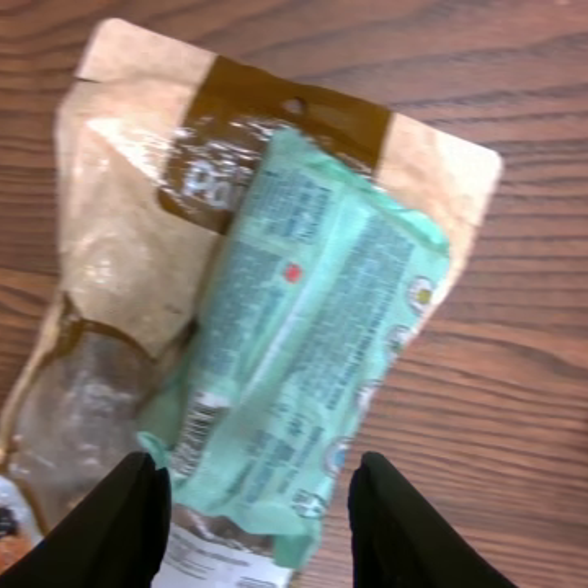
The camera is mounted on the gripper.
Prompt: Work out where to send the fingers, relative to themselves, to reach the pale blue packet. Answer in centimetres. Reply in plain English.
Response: It's 2.7cm to the right, 1.3cm up and 7.3cm forward.

